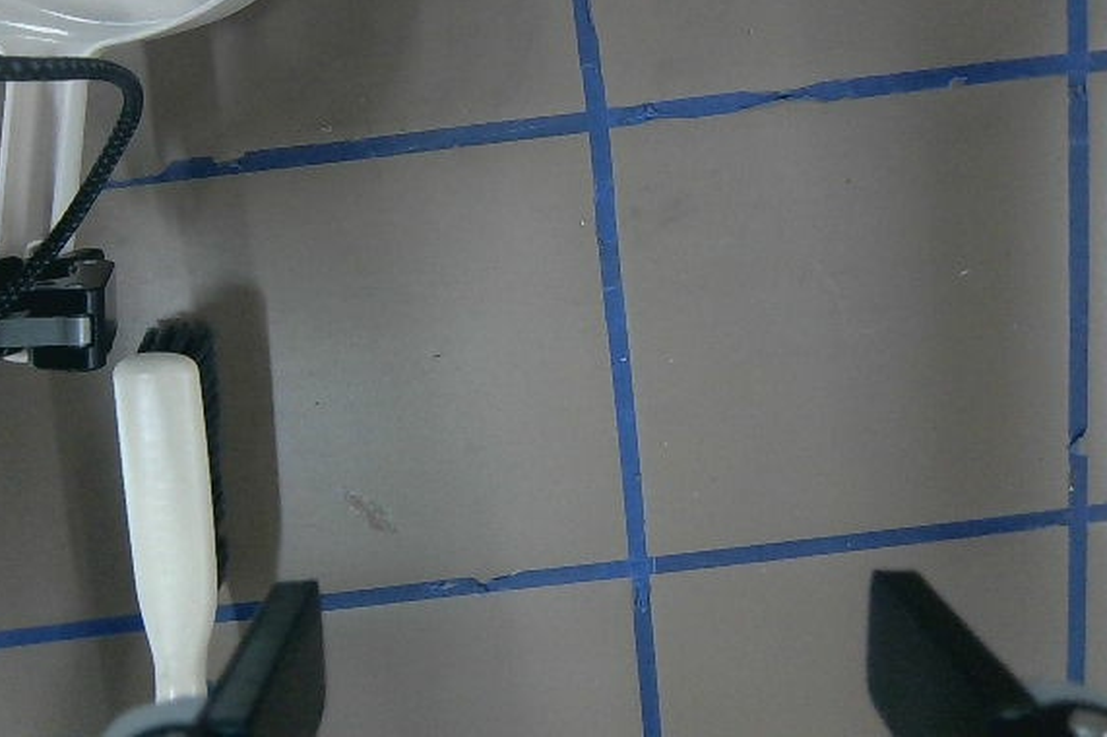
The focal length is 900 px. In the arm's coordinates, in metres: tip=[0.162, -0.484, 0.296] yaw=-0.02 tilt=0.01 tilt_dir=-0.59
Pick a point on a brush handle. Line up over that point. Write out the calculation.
Brush handle: at (161, 435)
Going straight down, the gripper lands at: (542, 316)
Gap right in the image ≈ -0.175 m
Gap up in the image ≈ -0.041 m
Image right, in the arm's axes = (cos(yaw), sin(yaw)) = (cos(-0.02), sin(-0.02)) = (1.000, -0.020)
Image up, in the arm's axes = (-sin(yaw), cos(yaw)) = (0.020, 1.000)
Move = gap right * image right + gap up * image up = -0.175 * (1.000, -0.020) + (-0.041) * (0.020, 1.000) = (-0.176, -0.038) m
New position = tip + move = (0.162, -0.484) + (-0.176, -0.038) = (-0.014, -0.522) m
Distance to move = sqrt((-0.176)^2 + (-0.038)^2) = 0.180 m
Lined up already (within 0.02 m)? 0.180 >= 0.02, so no
